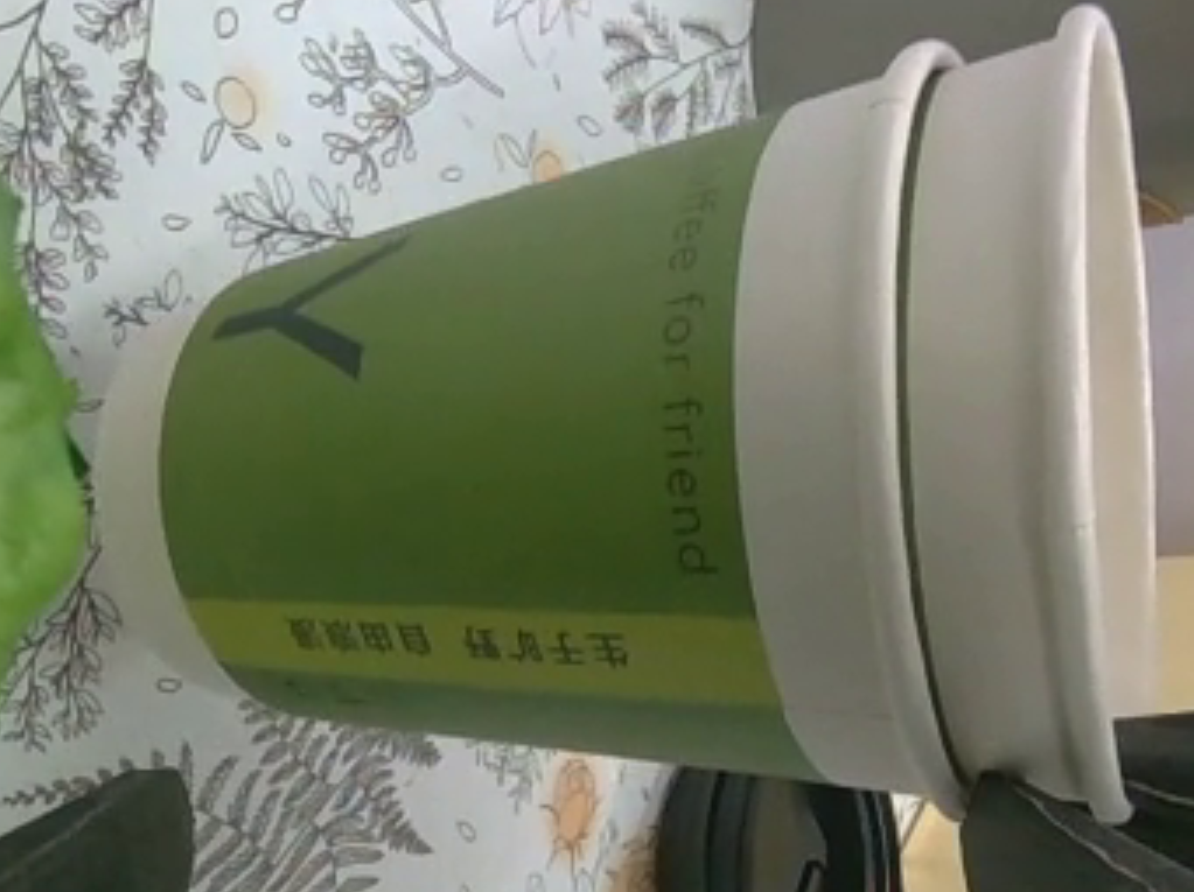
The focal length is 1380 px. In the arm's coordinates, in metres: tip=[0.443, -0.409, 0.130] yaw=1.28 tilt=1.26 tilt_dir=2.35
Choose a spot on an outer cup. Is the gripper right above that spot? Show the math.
Outer cup: pixel (558, 463)
Where the gripper would land: (8, 801)
Error right in the image: about -0.009 m (measured parallel to the ground, though from here the point appears right of the landing spot)
Error up in the image: about 0.036 m
Image right, in the arm's axes = (cos(yaw), sin(yaw)) = (cos(1.28), sin(1.28)) = (0.287, 0.958)
Image up, in the arm's axes = (-sin(yaw), cos(yaw)) = (-0.958, 0.287)
Move = error right * image right + error up * image up = -0.009 * (0.287, 0.958) + 0.036 * (-0.958, 0.287) = (-0.037, 0.002) m
Target = tip + move = (0.443, -0.409) + (-0.037, 0.002) = (0.406, -0.407) m
Length of the move = sqrt((-0.037)^2 + 0.002^2) = 0.037 m
Lined up (within 0.02 m)? 0.037 >= 0.02, so no
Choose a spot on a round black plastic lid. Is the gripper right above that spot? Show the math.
Round black plastic lid: pixel (775, 872)
Where the gripper would land: (8, 801)
Error right in the image: about 0.212 m
Error up in the image: about -0.019 m
Image right, in the arm's axes = (cos(yaw), sin(yaw)) = (cos(1.28), sin(1.28)) = (0.287, 0.958)
Image up, in the arm's axes = (-sin(yaw), cos(yaw)) = (-0.958, 0.287)
Move = error right * image right + error up * image up = 0.212 * (0.287, 0.958) + (-0.019) * (-0.958, 0.287) = (0.079, 0.198) m
Target = tip + move = (0.443, -0.409) + (0.079, 0.198) = (0.522, -0.211) m
Length of the move = sqrt(0.079^2 + 0.198^2) = 0.213 m
Lined up (within 0.02 m)? 0.213 >= 0.02, so no
